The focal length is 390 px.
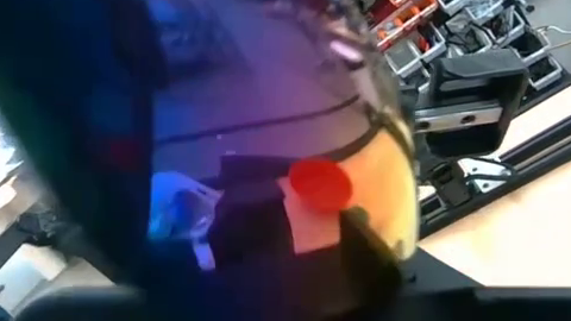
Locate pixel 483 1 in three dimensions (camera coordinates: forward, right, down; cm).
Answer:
(189.9, 100.1, -80.2)

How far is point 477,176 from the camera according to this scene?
2.023 ft

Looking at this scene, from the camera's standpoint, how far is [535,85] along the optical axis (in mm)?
1968

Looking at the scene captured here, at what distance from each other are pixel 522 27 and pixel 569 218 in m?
1.827

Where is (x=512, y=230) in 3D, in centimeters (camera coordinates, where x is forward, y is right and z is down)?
(53.6, 31.4, 9.6)

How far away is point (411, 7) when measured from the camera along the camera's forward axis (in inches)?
78.27

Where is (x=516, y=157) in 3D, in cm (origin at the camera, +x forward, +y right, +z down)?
(61.2, 36.9, -0.5)

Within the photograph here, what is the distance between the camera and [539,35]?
76.73 inches

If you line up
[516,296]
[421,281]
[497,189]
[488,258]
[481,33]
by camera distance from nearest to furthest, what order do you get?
[516,296], [421,281], [488,258], [497,189], [481,33]

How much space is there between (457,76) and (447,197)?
0.509 meters

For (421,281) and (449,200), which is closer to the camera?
(421,281)

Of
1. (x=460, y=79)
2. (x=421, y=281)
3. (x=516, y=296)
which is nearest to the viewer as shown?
(x=516, y=296)

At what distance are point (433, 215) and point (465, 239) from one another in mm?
72

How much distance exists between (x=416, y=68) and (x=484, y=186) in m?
1.643

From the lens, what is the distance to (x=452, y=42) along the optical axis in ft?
6.647

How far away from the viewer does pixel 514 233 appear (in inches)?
20.80

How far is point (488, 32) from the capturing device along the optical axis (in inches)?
77.22

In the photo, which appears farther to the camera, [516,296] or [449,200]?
[449,200]

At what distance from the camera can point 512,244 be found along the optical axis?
0.518 m

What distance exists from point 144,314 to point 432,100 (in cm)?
16.3

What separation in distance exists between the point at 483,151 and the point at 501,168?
1.554 ft

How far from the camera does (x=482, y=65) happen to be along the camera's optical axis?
0.532ft

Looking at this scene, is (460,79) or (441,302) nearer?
(441,302)
